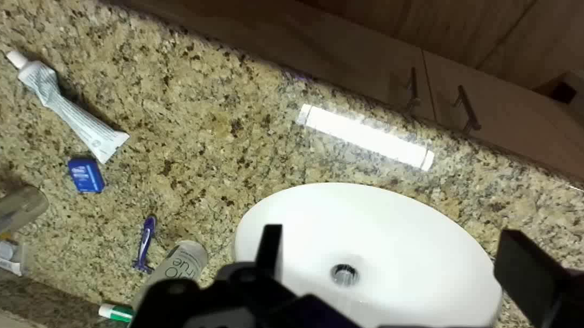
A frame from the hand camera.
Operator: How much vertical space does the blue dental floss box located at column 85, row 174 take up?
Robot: 18 millimetres
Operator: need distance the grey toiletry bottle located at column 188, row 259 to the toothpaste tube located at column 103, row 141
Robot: 203 millimetres
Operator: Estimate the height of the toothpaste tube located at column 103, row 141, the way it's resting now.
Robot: 29 millimetres
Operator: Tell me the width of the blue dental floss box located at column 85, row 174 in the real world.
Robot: 41 millimetres
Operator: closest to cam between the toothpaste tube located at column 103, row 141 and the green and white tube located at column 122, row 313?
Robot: the toothpaste tube
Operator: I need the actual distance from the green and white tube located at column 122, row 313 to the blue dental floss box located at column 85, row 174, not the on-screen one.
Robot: 285 millimetres
